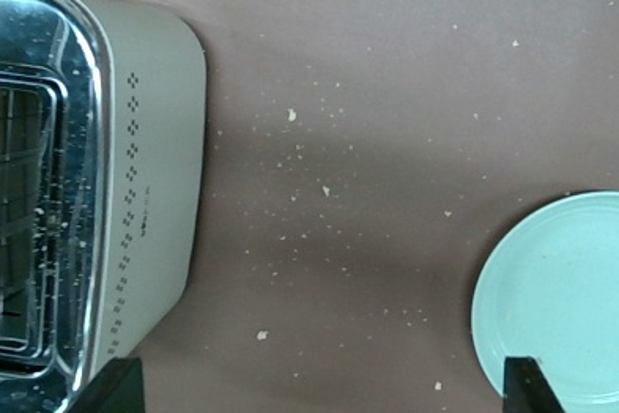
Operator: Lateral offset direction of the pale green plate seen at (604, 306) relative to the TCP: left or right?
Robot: Right
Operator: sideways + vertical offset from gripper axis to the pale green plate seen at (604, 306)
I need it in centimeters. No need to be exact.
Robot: Right: 20 cm, then down: 10 cm
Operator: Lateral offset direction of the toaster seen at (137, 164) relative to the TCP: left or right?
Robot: Left
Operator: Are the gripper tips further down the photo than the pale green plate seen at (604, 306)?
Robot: Yes
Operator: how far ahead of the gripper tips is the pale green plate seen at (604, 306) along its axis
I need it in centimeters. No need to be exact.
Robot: 31 cm
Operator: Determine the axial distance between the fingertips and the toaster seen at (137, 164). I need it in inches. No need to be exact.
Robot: 7 in
